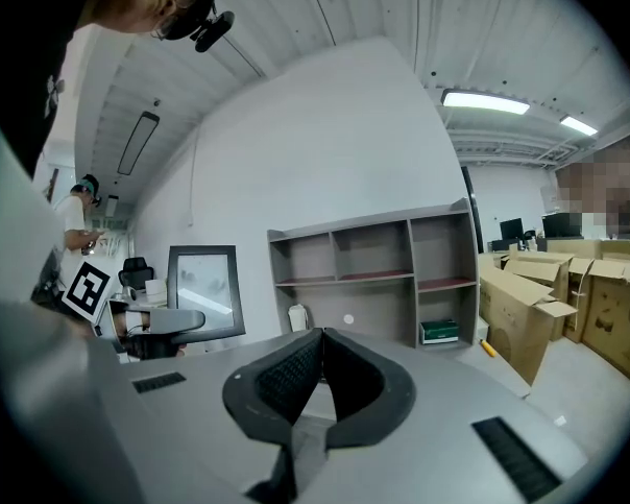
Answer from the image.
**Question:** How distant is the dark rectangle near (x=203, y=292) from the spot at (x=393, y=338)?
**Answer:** I get 0.81 meters.

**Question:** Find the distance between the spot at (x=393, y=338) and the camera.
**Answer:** The camera is 0.67 meters from the spot at (x=393, y=338).

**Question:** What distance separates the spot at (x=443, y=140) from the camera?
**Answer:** The camera is 0.55 meters from the spot at (x=443, y=140).

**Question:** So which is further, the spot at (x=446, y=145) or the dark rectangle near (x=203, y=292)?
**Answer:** the spot at (x=446, y=145)

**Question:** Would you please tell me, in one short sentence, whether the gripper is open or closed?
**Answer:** The gripper's fingers are bowed apart in the middle, but their tips appear to meet, so it looks closed.

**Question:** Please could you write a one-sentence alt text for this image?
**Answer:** A fisheye view over a black two-fingered gripper facing a grey shelf unit against a white wall, with cardboard boxes to the right.

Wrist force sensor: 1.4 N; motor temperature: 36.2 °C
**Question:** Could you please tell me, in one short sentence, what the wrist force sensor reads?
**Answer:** The wrist force sensor reads 1.4 N.

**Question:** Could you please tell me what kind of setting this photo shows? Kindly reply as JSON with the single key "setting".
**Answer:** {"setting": "indoor office or workspace"}

